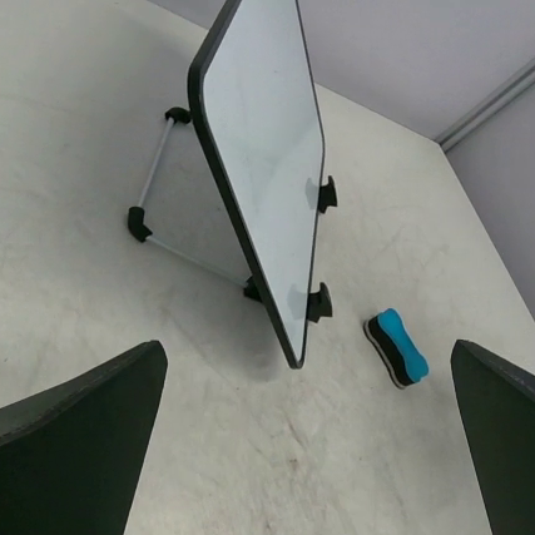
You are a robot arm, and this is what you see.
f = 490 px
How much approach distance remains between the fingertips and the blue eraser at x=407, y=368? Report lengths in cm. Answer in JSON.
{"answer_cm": 14.8}
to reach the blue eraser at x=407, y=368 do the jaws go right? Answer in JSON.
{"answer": true}
